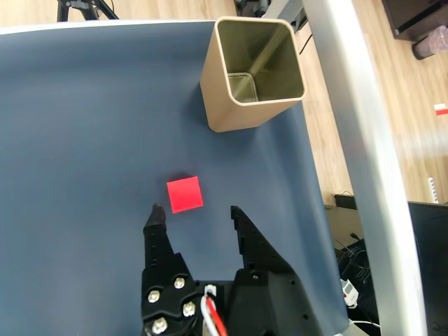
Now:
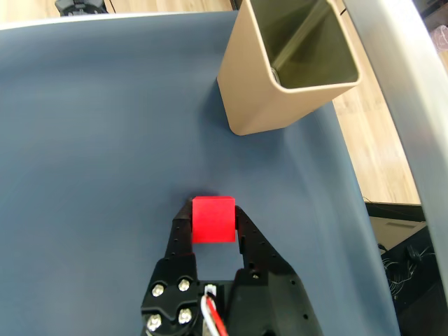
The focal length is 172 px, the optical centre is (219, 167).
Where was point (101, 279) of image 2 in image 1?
[98, 245]
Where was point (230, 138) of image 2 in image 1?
[209, 135]
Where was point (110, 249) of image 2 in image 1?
[105, 222]
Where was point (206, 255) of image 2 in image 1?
[183, 229]
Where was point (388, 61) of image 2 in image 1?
[336, 80]
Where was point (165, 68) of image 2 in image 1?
[154, 70]
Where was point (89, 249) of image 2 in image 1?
[88, 221]
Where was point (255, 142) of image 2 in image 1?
[230, 139]
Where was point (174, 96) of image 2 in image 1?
[161, 95]
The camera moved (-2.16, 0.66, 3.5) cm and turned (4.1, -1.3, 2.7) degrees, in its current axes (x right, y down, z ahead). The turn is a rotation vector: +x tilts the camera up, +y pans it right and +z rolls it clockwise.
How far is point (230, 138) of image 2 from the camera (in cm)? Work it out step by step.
Same point in image 1: (209, 135)
Lens distortion: small
Without the rotation = (209, 135) rotated by (-4.1, 1.3, -2.7) degrees = (212, 148)
Shift in x = 212 - 230 = -18 px
Pixels from centre = 212 - 219 = -7 px
Depth = (focal length * move right - pixels from centre * move ahead) / shift = (172 * (-2.16) - (-7) * 3.5) / (-18) = (-371.52 - (-24.5)) / (-18) = -347.02 / (-18) = 19.3 cm
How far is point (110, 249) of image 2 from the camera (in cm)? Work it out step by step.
Same point in image 1: (105, 222)
Lens distortion: small
Without the rotation = (105, 222) rotated by (-4.1, 1.3, -2.7) degrees = (111, 240)
Shift in y = 240 - 249 = -9 px, too small to triangulate
Estimated depth ≈ 15.2 cm
